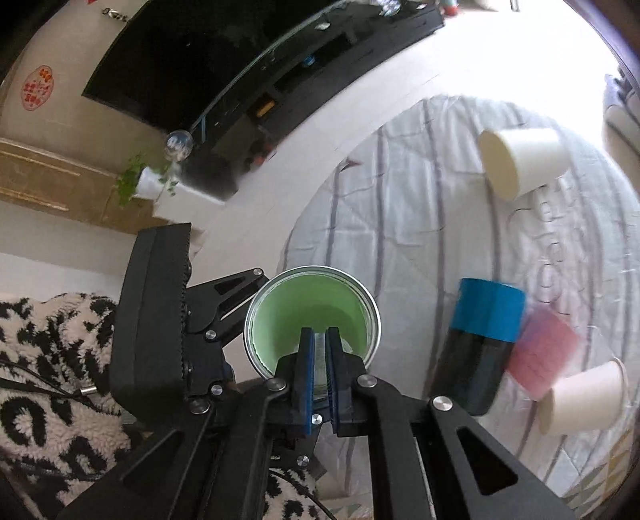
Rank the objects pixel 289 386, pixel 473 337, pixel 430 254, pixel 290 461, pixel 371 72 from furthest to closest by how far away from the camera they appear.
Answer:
pixel 371 72 → pixel 430 254 → pixel 473 337 → pixel 290 461 → pixel 289 386

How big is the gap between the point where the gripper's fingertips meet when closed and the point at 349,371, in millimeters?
43

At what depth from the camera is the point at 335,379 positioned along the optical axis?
0.083 metres

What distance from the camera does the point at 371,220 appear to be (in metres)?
0.267

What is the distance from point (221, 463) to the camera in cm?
4.5

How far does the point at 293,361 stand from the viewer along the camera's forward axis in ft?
0.318

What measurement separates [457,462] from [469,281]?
0.518 ft

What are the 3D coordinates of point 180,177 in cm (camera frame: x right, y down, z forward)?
(-84.0, -59.6, 127.9)

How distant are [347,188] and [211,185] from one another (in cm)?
149.8

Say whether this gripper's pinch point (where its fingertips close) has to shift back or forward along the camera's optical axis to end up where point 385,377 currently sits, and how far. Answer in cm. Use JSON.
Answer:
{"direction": "forward", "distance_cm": 10.4}

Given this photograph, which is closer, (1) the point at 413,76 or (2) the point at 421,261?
(2) the point at 421,261

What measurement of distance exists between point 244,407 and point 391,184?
0.263 m

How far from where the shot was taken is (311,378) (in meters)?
0.085

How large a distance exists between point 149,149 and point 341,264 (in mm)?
1580

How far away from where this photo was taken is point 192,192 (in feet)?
4.468

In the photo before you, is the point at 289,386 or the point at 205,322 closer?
the point at 289,386

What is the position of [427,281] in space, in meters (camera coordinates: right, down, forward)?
(0.111, 0.008, 0.228)

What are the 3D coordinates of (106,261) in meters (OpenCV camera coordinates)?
(-1.940, -0.118, 1.668)

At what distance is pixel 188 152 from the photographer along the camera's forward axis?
120.2 centimetres

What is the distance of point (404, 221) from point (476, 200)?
0.084 meters

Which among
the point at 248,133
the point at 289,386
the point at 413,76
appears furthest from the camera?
the point at 248,133

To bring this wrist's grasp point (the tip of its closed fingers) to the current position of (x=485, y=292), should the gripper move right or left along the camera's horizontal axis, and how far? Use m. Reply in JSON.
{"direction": "right", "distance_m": 0.125}

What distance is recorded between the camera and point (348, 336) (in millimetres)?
134

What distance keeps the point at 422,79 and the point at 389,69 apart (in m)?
0.248

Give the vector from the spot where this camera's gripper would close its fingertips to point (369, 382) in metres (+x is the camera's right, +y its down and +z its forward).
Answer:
(0.018, 0.002, -0.050)

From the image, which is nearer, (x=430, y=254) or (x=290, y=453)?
(x=290, y=453)

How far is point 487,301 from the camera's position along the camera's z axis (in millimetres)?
150
